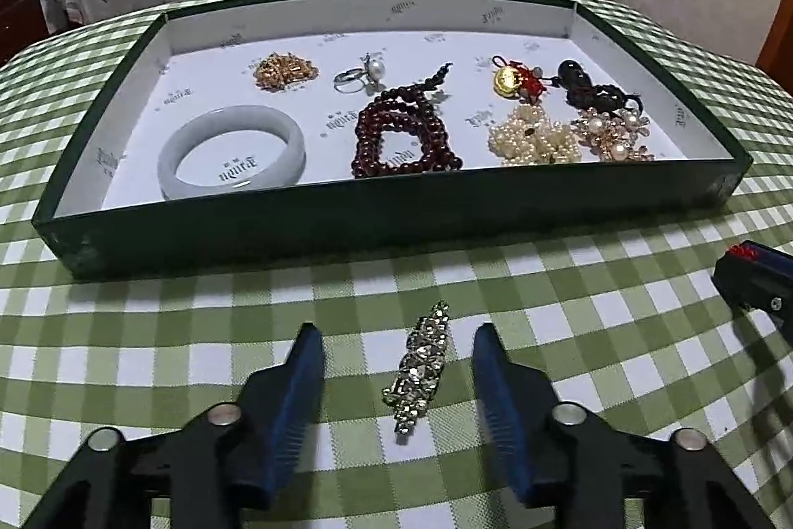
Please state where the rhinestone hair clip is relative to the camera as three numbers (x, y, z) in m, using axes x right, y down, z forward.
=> [0.006, 0.042, 0.122]
